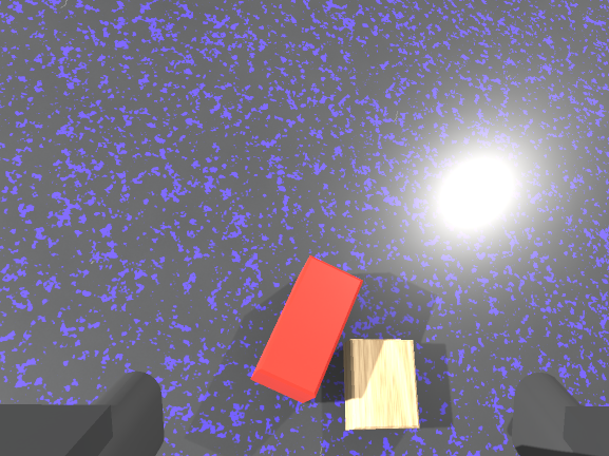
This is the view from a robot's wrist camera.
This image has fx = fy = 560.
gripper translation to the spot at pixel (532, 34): 126 mm to the right, then 137 mm up, then 256 mm forward
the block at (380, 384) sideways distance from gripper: 19 mm to the right
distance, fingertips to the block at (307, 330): 96 mm
